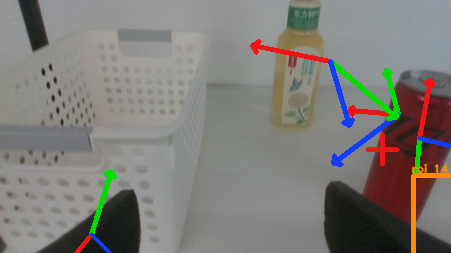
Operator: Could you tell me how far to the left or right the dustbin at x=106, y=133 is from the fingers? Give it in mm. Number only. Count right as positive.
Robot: -80
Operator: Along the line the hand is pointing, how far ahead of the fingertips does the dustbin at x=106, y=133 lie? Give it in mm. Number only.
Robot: 89
